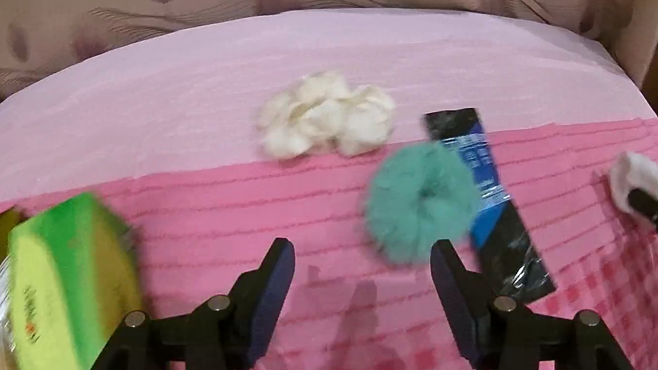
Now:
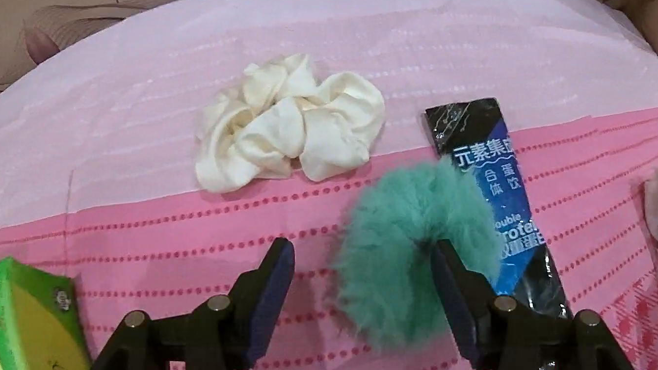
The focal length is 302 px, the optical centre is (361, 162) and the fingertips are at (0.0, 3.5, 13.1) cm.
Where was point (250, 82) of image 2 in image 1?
[303, 87]
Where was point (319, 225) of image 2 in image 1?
[350, 186]
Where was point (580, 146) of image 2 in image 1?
[546, 144]
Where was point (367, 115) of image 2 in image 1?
[384, 115]
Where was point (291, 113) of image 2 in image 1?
[334, 108]
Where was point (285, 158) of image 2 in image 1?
[327, 139]
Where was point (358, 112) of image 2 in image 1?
[378, 113]
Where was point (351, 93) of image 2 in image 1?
[373, 100]
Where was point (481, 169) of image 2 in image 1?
[463, 151]
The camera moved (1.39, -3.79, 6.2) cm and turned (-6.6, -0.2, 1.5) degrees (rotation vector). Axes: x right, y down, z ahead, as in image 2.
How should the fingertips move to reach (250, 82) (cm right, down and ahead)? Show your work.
Same point in image 1: (303, 87)
Lens distortion: too large to triangulate
Depth by eye: about 14.6 cm
Right of the camera: about -5.8 cm
Down from the camera: about -4.2 cm
From the fingertips = (right, down, depth) - fingertips = (-5.8, -4.2, 14.6) - (0.0, 3.5, 13.1) = (-5.8, -7.7, 1.5) cm
Between the fingers? no
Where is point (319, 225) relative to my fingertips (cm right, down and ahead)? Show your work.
Same point in image 1: (350, 186)
Lens distortion: small
Without the rotation = (350, 186) rotated by (6.6, 0.2, -1.5) degrees = (351, 151)
Shift in y = 151 - 225 = -74 px
Pixels from centre = 151 - 162 = -11 px
Depth = (focal length * move down - pixels from centre * move ahead) / shift = (302 * (-3.79) - (-11) * 6.2) / (-74) = (-1144.58 - (-68.2)) / (-74) = -1076.38 / (-74) = 14.5 cm
Right of the camera = (x - centre x) * depth / focal length = (319 - 361) * 14.5 / 302 = -2.0 cm
Down from the camera = (y - centre y) * depth / focal length = (225 - 162) * 14.5 / 302 = 3.0 cm
From the fingertips = (right, down, depth) - fingertips = (-2.0, 3.0, 14.5) - (0.0, 3.5, 13.1) = (-2.0, -0.5, 1.4) cm
Between the fingers? no
